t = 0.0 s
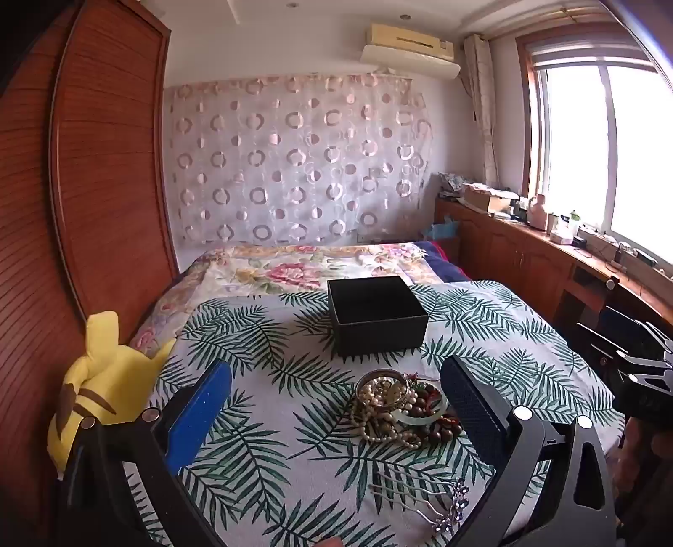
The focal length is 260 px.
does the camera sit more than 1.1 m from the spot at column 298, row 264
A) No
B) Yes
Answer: B
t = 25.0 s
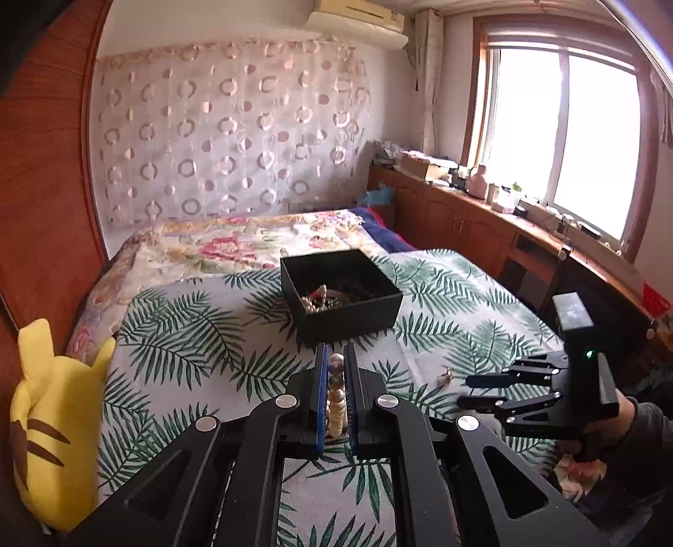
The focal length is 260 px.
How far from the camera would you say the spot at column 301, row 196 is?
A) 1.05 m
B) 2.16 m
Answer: B
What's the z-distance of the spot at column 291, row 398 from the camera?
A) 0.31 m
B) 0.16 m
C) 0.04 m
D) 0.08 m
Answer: D
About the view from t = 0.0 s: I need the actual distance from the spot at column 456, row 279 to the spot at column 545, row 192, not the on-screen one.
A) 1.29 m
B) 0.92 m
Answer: A
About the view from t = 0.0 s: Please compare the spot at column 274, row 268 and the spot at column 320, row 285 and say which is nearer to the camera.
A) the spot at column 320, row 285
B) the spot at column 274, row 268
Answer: A
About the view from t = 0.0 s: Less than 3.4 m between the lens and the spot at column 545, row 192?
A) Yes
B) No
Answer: A
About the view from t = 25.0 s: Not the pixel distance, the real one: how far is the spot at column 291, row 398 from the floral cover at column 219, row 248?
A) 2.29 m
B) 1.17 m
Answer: B
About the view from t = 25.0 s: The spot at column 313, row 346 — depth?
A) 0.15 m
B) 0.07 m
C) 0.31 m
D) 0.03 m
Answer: C
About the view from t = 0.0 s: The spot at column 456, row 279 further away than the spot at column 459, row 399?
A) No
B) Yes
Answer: B
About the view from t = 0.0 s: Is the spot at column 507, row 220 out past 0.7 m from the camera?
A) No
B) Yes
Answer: B
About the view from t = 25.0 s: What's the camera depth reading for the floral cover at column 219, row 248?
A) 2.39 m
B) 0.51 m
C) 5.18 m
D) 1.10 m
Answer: D
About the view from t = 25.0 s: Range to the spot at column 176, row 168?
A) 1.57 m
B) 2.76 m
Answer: A
